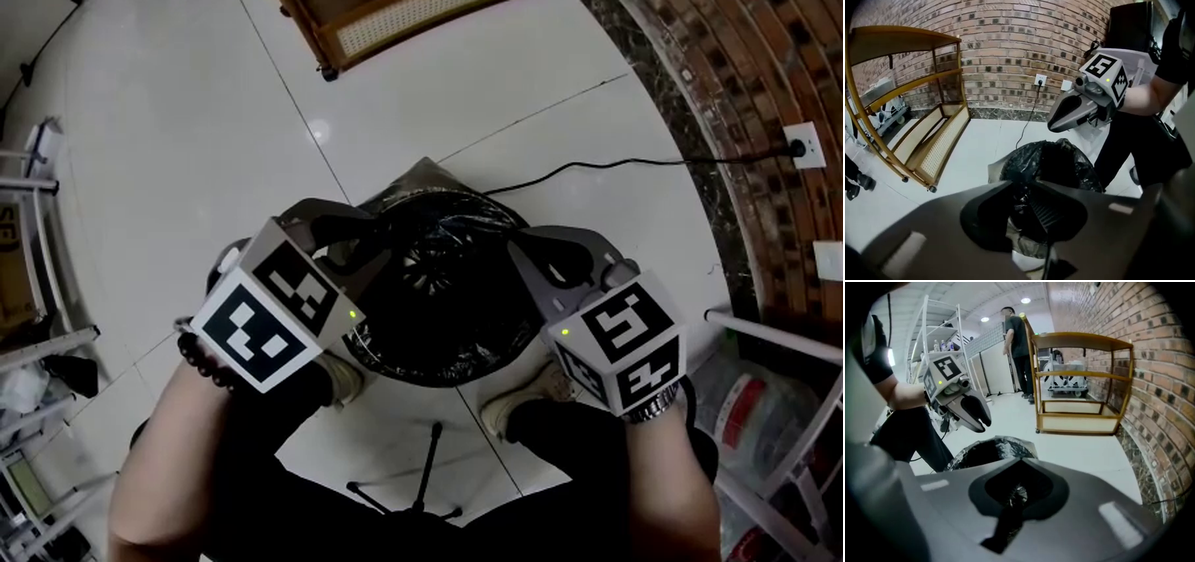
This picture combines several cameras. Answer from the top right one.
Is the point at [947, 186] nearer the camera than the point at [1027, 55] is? Yes
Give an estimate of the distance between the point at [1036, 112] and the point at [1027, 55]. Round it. It's about 49 cm.
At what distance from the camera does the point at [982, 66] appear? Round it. Approximately 55 cm.
